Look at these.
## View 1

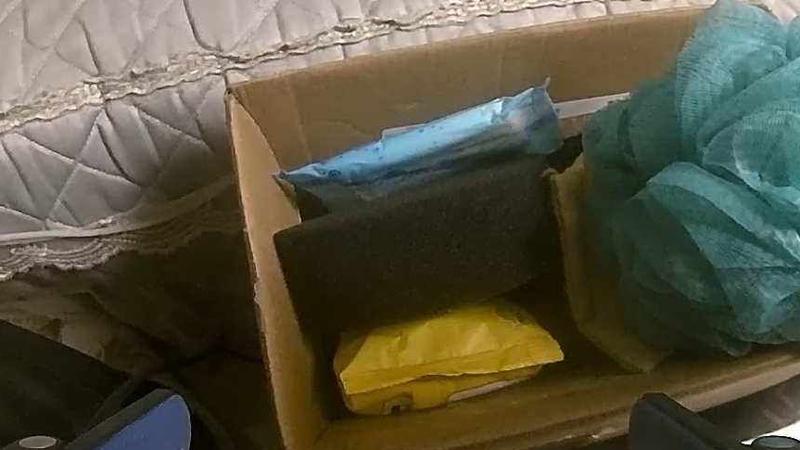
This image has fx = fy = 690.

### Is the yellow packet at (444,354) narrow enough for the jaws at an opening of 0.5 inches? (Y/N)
N

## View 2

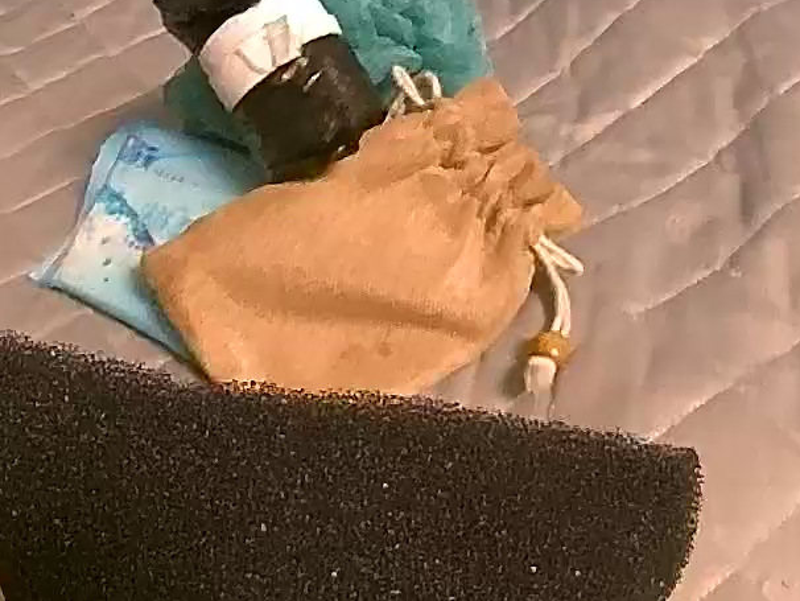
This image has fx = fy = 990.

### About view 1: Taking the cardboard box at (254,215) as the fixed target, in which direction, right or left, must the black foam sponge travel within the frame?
left

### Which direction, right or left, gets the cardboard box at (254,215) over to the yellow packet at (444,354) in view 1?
right

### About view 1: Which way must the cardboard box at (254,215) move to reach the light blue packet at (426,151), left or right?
right

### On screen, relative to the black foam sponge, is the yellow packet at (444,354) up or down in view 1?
down

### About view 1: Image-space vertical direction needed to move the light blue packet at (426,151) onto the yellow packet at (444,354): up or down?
down

